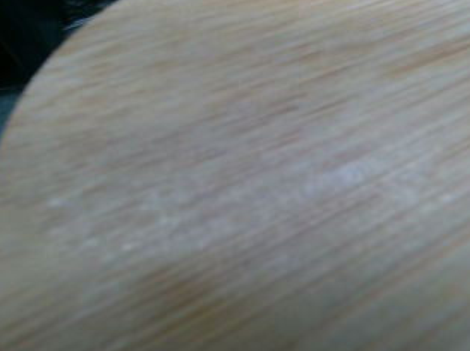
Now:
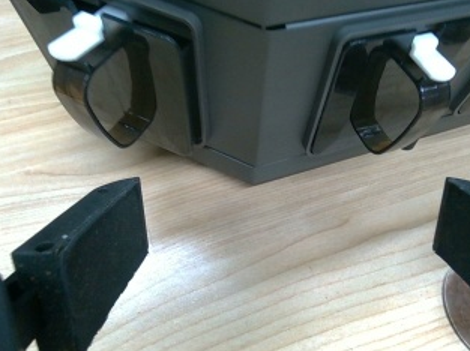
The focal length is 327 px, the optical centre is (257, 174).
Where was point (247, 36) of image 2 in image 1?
out of view
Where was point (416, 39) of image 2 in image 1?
out of view
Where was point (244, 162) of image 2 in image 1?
out of view
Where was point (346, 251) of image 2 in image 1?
out of view
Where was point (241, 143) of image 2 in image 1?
out of view
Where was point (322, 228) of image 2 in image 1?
out of view
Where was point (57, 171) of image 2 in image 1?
out of view
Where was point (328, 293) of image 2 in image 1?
out of view
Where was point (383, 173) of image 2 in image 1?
out of view
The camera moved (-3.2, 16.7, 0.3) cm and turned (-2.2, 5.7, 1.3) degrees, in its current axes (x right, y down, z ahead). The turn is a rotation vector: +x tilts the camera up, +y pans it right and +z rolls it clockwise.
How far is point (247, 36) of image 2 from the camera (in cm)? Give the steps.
Match in image 1: out of view, so can't triangulate
Estimated depth ≈ 11.8 cm
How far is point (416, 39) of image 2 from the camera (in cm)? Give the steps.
Match in image 1: out of view, so can't triangulate
Estimated depth ≈ 13.6 cm
